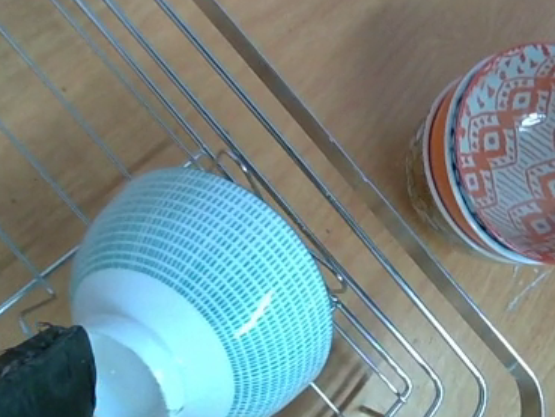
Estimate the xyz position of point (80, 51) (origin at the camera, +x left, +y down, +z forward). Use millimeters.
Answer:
(110, -88, 333)

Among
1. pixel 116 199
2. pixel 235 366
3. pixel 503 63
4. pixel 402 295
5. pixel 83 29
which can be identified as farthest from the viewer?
pixel 402 295

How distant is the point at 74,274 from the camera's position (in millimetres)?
234

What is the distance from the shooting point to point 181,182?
8.87 inches

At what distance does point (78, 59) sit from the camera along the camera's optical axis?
1.089 feet

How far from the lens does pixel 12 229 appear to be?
30.8 cm

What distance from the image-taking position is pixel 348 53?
383 mm

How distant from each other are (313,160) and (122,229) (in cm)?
16.8

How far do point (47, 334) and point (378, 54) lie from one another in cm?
33.9

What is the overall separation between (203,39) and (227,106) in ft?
0.144

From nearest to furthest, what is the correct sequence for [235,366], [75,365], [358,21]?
[75,365] → [235,366] → [358,21]

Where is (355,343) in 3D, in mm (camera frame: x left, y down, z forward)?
(-45, 77, 342)

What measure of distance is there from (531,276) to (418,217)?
9.3 centimetres

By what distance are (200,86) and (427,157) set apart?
0.139 metres

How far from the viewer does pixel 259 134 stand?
35.4 centimetres

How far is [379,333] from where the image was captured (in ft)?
1.161

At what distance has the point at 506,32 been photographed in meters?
0.428

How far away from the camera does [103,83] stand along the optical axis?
0.334 meters

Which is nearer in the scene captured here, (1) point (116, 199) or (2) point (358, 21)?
(1) point (116, 199)

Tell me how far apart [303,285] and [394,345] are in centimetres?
15.9

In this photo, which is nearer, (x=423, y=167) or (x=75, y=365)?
(x=75, y=365)

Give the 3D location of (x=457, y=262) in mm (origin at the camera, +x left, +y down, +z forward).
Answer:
(-117, 35, 378)
